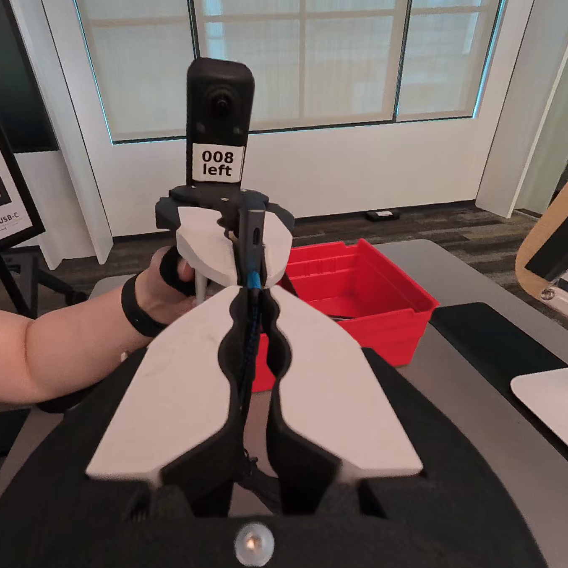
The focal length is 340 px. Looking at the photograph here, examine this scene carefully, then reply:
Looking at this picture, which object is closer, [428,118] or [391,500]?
[391,500]

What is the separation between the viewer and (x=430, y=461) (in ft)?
0.21

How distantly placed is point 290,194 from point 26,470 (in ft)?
9.95

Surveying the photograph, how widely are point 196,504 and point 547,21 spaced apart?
367.4cm

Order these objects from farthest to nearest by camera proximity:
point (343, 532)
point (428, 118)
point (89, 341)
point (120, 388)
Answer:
point (428, 118), point (89, 341), point (120, 388), point (343, 532)

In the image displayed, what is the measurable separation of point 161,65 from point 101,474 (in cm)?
297.7

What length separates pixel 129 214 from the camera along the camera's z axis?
2.73 metres

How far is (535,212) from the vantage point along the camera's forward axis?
3.24 m

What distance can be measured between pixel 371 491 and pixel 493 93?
3737 millimetres

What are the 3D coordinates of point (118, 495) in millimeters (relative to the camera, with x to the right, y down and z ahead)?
(-30, 38, 55)

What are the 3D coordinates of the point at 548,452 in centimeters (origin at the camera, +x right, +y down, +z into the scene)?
(26.6, 17.4, 35.4)

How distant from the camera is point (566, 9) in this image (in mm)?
2565

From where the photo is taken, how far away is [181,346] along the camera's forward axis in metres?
0.09

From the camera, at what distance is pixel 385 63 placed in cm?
280.4

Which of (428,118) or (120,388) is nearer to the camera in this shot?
(120,388)

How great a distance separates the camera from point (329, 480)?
0.06 m

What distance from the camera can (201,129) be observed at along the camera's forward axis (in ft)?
0.81

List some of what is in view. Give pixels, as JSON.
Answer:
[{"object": "plug", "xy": [252, 280]}, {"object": "blue usb-c cable", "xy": [249, 342]}]
